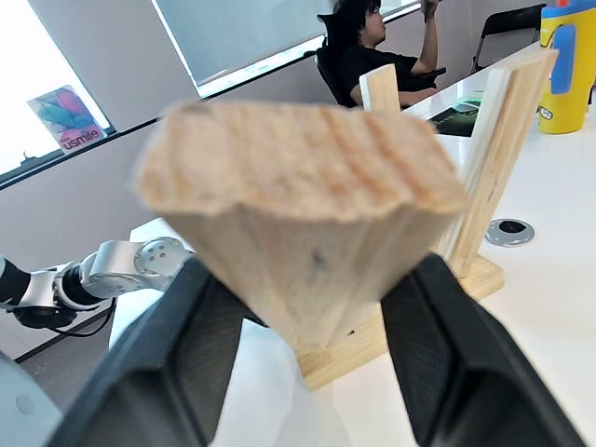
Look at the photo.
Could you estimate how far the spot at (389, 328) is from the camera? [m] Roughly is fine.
0.08 m

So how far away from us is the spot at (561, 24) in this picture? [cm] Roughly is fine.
42 cm

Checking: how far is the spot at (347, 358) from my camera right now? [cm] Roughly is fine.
28 cm

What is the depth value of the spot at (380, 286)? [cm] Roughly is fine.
7 cm

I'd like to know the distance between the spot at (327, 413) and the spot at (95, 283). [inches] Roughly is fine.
12 in

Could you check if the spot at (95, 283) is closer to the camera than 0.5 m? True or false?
true

